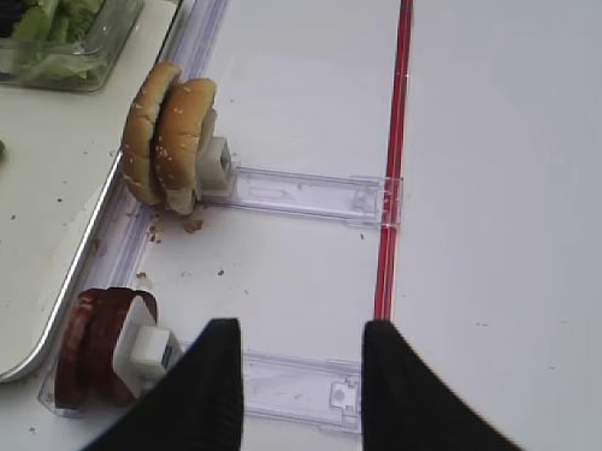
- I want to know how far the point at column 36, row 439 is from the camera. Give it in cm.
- About 32 centimetres from the camera.
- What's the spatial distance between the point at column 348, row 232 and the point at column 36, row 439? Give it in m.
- Straight line: 0.21 metres.
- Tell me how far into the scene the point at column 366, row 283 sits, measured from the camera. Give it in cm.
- Somewhere near 37 centimetres.
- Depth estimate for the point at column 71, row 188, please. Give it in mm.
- Its depth is about 407 millimetres.
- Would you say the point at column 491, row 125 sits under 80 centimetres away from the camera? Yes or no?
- yes
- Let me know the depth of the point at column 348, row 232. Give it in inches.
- Estimated at 15 inches.
